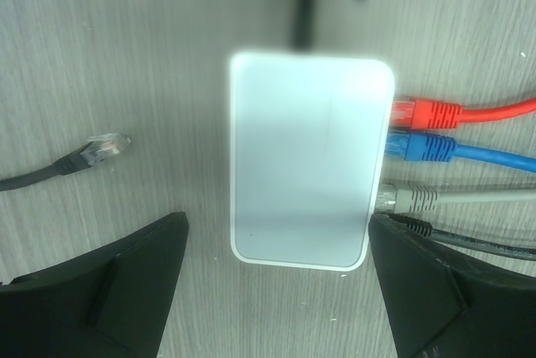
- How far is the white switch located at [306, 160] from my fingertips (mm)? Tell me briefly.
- It measures 30 mm.
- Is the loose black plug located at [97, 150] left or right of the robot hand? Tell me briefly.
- Left!
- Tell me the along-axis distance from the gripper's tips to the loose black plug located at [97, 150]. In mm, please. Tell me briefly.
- Roughly 30 mm.
